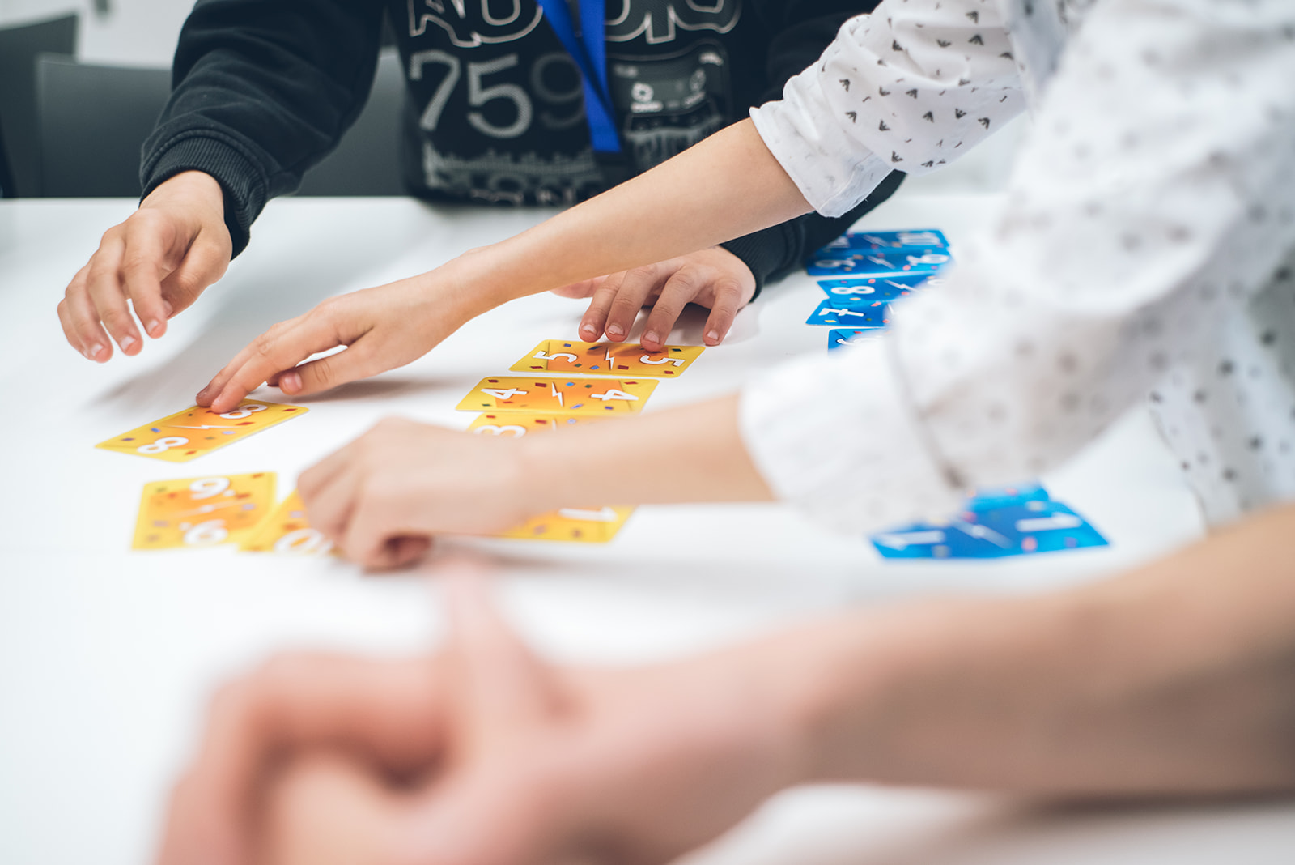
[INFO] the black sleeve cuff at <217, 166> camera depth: 24 inches
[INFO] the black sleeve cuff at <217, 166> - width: 3 inches
